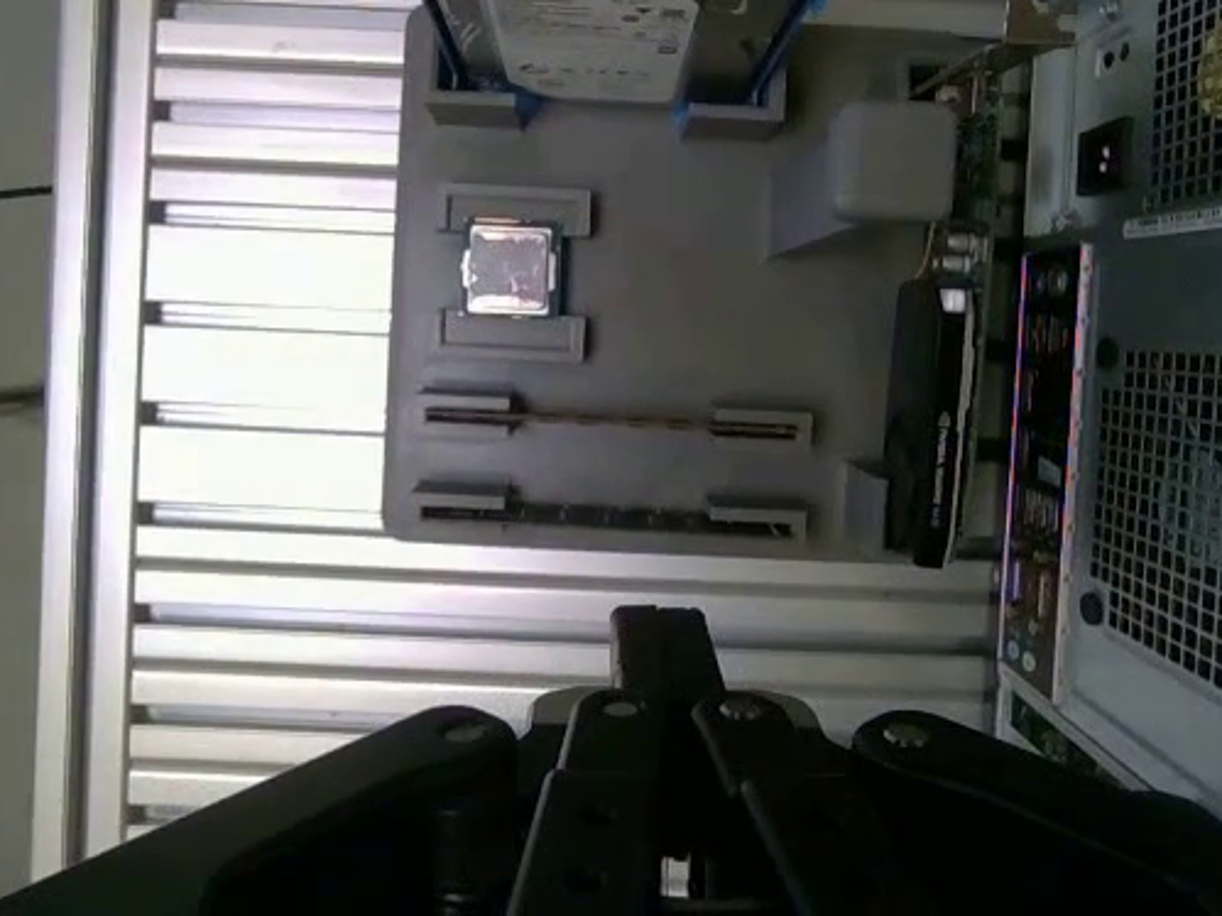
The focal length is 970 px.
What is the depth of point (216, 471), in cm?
37.6
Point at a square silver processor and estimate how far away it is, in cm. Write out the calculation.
Position in the image: (510, 255)
Opposite edges: (461, 268), (557, 268)
Apparent size = 557 - 461 = 96 px
Actual size ~ 3.5 cm
Depth = focal length * actual size / apparent size = 970 * 3.5 / 96 = 35.4 cm
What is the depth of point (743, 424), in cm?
35.1
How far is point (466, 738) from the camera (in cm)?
10.5
